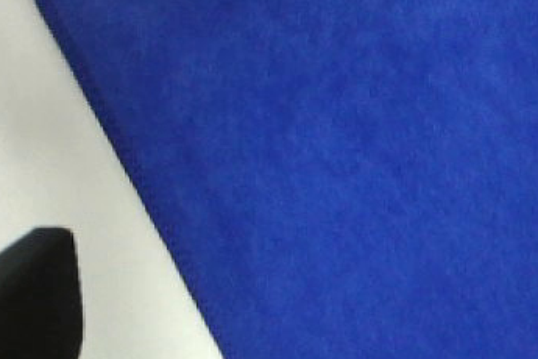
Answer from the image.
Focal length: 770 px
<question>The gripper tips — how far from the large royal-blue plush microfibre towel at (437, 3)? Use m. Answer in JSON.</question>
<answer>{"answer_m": 0.223}</answer>
